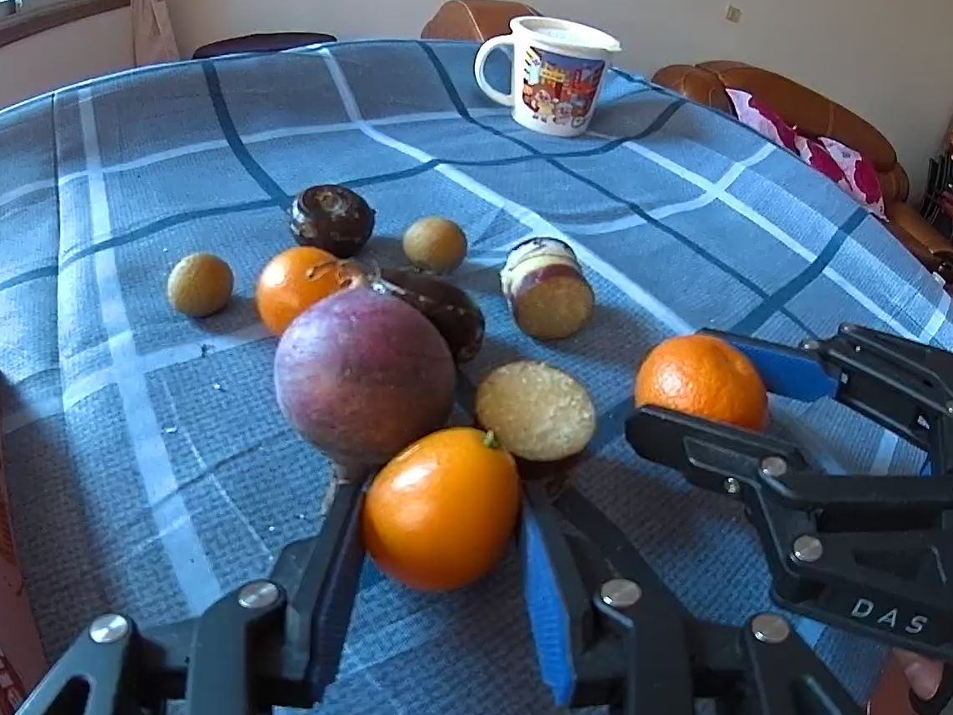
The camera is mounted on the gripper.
**How far does the camera sit from the smooth orange citrus fruit near (x=442, y=507)?**
The smooth orange citrus fruit near (x=442, y=507) has a depth from the camera of 0.101 meters.

**How far does the camera sit from the printed mug?**
The printed mug has a depth from the camera of 0.358 meters.

**gripper aperture needed for the smooth orange citrus fruit near (x=442, y=507)?**
Edge to edge, the smooth orange citrus fruit near (x=442, y=507) spans 0.038 meters.

**The printed mug near (x=562, y=59) is how far from the smooth orange citrus fruit near (x=442, y=507)?**
The printed mug near (x=562, y=59) lies at a distance from the smooth orange citrus fruit near (x=442, y=507) of about 0.397 meters.

